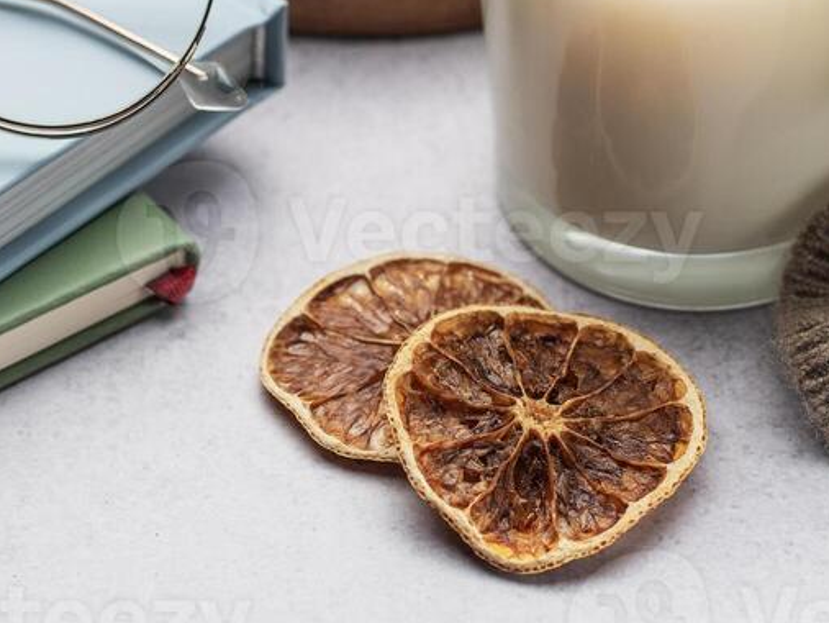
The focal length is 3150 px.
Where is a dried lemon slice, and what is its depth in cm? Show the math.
Location: (539, 428)
Edge pixels: (385, 405), (700, 454)
Apparent size = √((700 - 385)² + (454 - 405)²) = 319 px
Physical size ≈ 5.1 cm
Depth = focal length · physical size / apparent size = 3150 · 5.1 / 319 = 50.4 cm
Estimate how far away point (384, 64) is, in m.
0.586
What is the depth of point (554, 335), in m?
0.513
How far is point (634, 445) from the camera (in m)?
0.502
